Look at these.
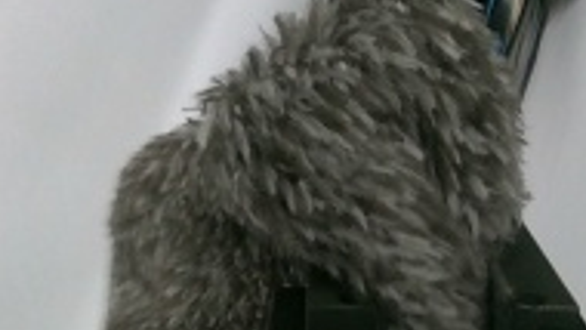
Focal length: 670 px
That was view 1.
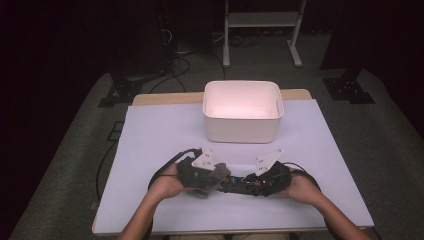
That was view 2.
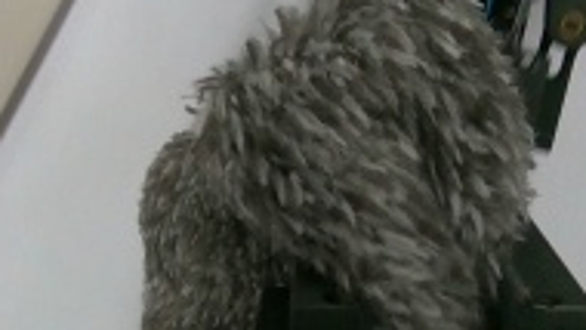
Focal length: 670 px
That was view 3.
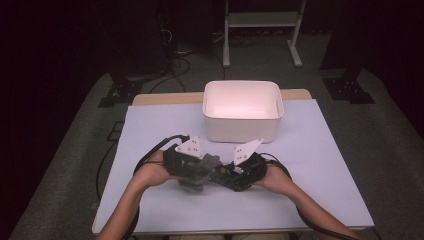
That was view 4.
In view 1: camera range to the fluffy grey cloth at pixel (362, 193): 88mm
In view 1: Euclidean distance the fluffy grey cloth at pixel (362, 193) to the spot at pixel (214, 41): 147mm
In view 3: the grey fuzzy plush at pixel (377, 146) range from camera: 90mm
